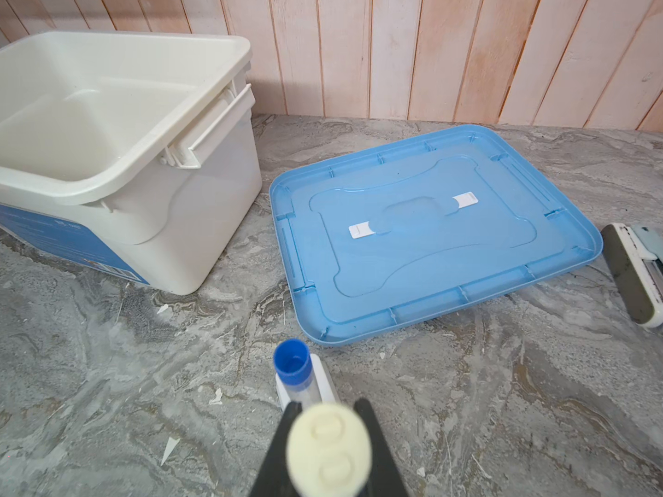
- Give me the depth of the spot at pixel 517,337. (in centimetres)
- 29.4 centimetres.
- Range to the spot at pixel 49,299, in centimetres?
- 35.5 centimetres.
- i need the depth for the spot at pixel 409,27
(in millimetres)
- 419 millimetres.
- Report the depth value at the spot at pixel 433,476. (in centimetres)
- 23.9 centimetres.
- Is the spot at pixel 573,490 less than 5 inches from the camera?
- No.
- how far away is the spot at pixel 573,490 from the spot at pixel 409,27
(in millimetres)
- 491 millimetres.
